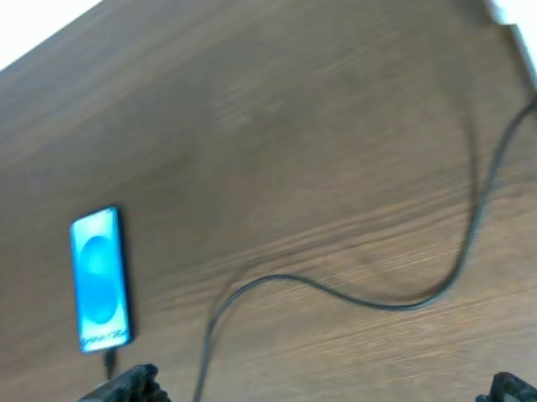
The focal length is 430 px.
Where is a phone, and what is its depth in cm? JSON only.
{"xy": [104, 326], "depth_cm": 47.5}
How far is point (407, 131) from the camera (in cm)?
38.3
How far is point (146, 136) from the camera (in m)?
0.50
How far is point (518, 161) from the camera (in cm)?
34.7
